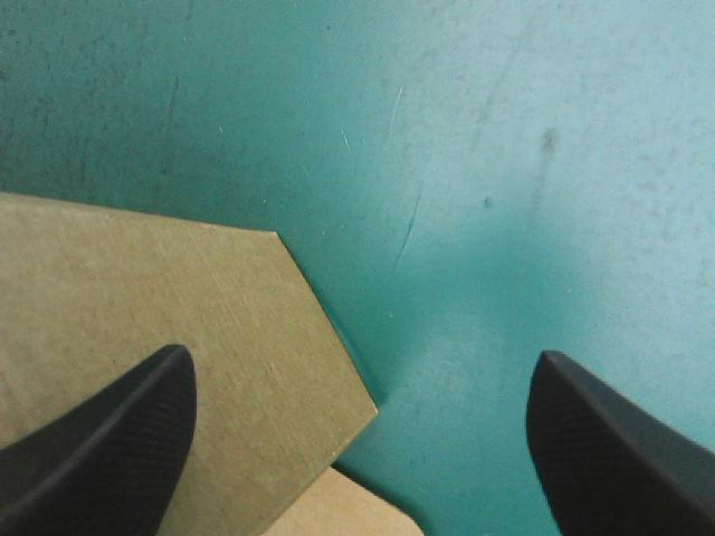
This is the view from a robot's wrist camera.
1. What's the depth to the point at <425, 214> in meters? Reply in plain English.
The distance from the camera to the point at <425, 214> is 0.265 m.
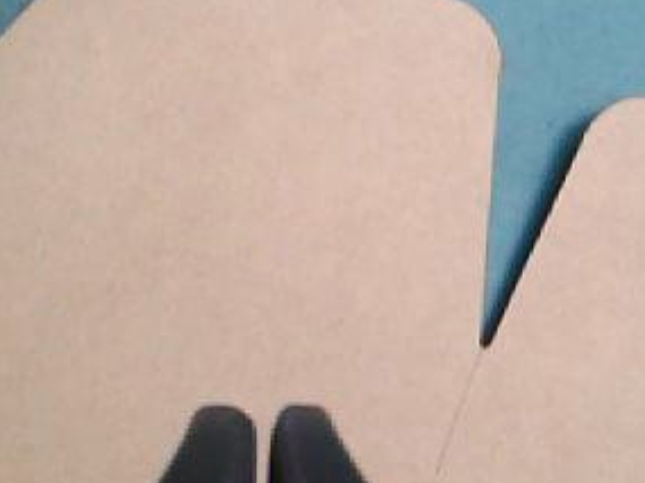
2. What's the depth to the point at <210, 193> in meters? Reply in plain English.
The distance from the camera to the point at <210, 193> is 0.343 m.
